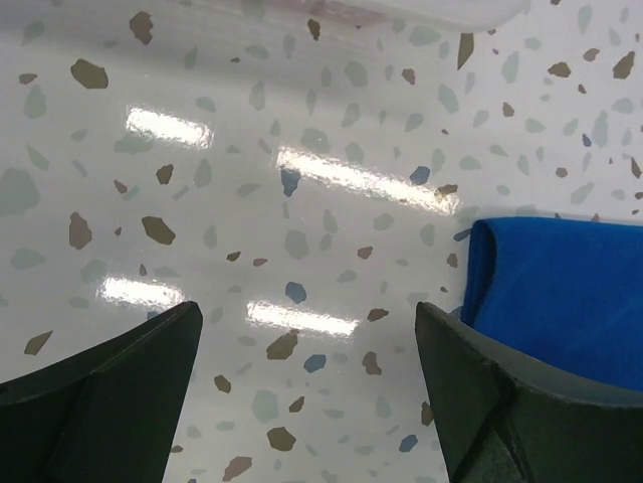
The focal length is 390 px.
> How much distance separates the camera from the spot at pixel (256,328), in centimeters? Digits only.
25.3
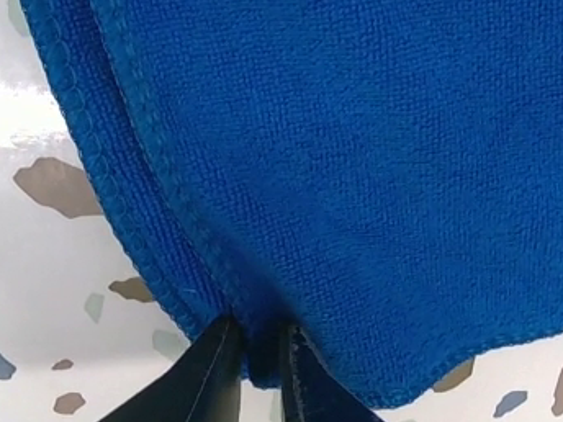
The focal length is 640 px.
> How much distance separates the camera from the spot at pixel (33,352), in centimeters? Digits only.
15.5
